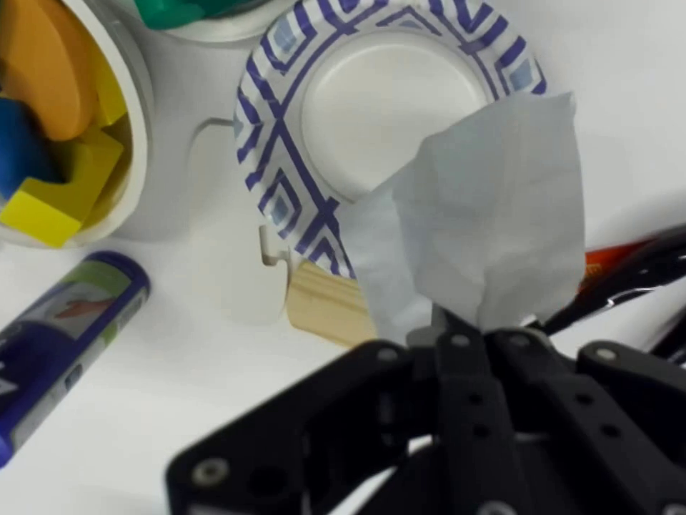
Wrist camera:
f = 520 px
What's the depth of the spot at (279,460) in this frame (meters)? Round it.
0.09 m
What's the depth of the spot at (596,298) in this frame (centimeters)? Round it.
29 cm
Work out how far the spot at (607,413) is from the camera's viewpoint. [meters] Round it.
0.09 m
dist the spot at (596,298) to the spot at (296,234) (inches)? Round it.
7 in
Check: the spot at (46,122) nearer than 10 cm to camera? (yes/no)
no
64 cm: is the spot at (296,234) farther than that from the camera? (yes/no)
no
